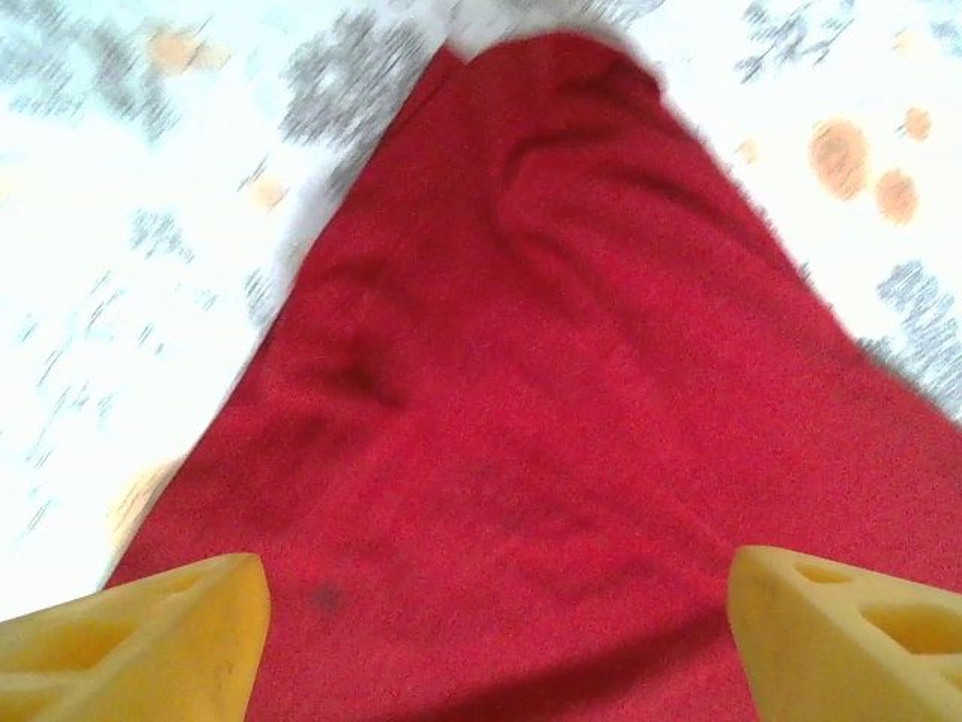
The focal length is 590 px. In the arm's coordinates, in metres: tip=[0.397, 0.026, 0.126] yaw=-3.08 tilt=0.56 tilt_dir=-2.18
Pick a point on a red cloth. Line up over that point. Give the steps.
Red cloth: pixel (549, 379)
Where the gripper would land: (375, 460)
Offset right in the image ≈ 0.064 m
Offset up in the image ≈ 0.024 m
Image right, in the arm's axes = (cos(yaw), sin(yaw)) = (cos(-3.08), sin(-3.08)) = (-0.998, -0.062)
Image up, in the arm's axes = (-sin(yaw), cos(yaw)) = (0.062, -0.998)
Move = offset right · image right + offset up · image up = 0.064 · (-0.998, -0.062) + 0.024 · (0.062, -0.998) = (-0.062, -0.028) m
New position = tip + move = (0.397, 0.026) + (-0.062, -0.028) = (0.335, -0.002) m
Distance to move = √((-0.062)² + (-0.028)²) = 0.068 m
Lined up before moving (within 0.02 m)? 0.068 ≥ 0.02, so no
